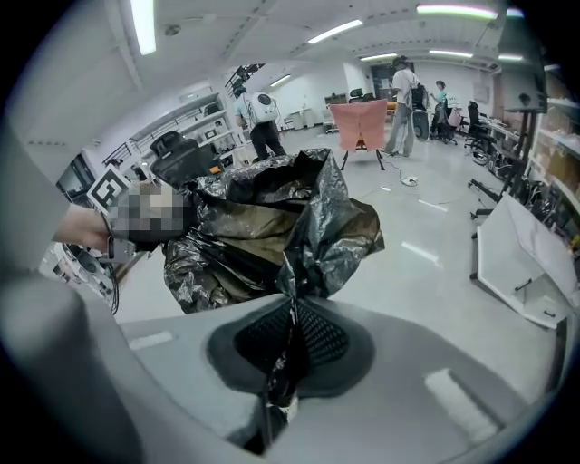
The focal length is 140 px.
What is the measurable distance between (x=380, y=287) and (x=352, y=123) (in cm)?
168.2

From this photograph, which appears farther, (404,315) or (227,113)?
(227,113)

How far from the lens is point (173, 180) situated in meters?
1.022

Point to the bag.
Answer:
(263, 231)

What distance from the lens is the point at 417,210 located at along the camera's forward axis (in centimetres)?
96.5

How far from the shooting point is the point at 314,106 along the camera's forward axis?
4.351 meters

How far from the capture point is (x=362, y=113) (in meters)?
1.113

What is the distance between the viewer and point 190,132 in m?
2.158

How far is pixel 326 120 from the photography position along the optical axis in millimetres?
4126

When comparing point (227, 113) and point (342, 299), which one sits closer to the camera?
point (342, 299)

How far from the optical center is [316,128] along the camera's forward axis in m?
4.593

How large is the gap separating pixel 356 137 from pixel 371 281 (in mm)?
1610

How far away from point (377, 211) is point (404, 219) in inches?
9.60

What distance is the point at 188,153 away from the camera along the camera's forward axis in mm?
944

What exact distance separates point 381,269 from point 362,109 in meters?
1.568

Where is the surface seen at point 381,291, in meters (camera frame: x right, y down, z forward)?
(0.516, 0.354, 0.666)

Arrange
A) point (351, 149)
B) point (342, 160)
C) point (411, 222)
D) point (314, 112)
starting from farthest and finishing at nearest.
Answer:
1. point (314, 112)
2. point (342, 160)
3. point (351, 149)
4. point (411, 222)

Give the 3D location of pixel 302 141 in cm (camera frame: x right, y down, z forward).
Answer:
(35.9, -307.9, 431.5)
